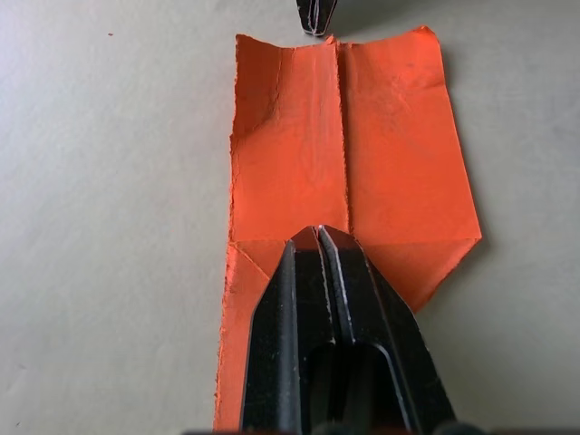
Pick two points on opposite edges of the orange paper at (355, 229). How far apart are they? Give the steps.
Real size ≈ 7.3 cm
Opposite edges: (230, 222), (480, 237)
Size in the image = sqrt((480 - 230)^2 + (237 - 222)^2) = 250 px
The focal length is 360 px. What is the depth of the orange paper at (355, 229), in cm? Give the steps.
Depth = focal length * real size / size in the image = 360 * 7.3 / 250 = 10.5 cm
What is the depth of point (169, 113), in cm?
13.4
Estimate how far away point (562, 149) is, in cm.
10.6
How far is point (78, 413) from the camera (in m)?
0.099
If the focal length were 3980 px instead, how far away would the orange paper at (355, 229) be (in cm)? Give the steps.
Depth = focal length * real size / size in the image = 3980 * 7.3 / 250 = 116.2 cm
